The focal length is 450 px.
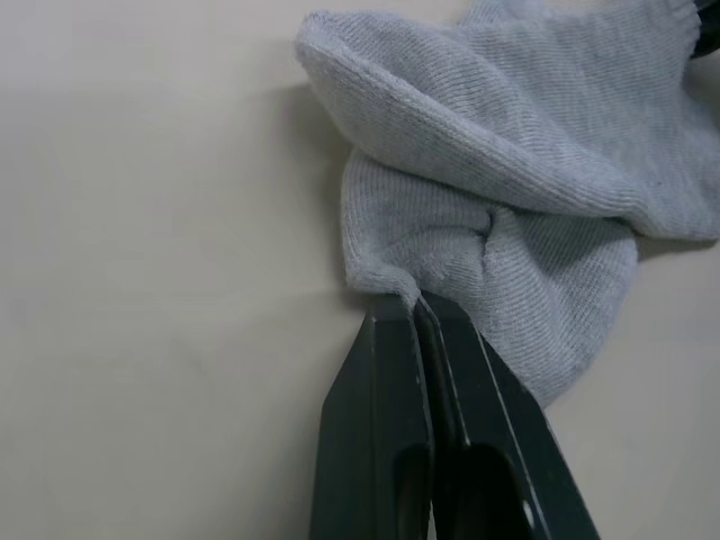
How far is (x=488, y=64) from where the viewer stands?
10.2 centimetres

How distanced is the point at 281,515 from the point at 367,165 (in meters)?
0.071

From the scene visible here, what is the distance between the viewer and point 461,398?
0.062 m

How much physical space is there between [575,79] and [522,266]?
0.064 m

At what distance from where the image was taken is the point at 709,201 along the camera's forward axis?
0.470ft

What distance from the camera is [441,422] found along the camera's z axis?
62 millimetres

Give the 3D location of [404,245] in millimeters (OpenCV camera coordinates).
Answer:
(10, -5, 97)

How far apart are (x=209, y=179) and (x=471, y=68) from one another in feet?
0.209

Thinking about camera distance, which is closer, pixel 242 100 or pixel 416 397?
pixel 416 397

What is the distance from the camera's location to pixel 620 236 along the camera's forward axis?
116mm

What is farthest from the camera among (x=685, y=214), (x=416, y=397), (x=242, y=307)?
(x=685, y=214)

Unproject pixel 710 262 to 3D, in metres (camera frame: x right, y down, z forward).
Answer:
(0.121, -0.003, 0.150)

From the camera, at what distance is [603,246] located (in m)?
0.113

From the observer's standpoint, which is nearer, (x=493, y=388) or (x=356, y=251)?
(x=493, y=388)

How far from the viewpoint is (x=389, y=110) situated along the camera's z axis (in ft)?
0.280

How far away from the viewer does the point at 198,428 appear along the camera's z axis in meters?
0.082

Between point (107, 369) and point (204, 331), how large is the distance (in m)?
0.018

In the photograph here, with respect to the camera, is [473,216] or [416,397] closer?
[416,397]

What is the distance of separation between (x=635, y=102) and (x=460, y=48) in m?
0.077

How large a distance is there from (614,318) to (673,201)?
0.180 ft

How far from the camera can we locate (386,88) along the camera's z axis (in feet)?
0.272

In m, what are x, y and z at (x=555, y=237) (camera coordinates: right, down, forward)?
(0.049, -0.008, 0.110)

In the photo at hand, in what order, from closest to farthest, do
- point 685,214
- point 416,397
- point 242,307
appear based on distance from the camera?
point 416,397 → point 242,307 → point 685,214
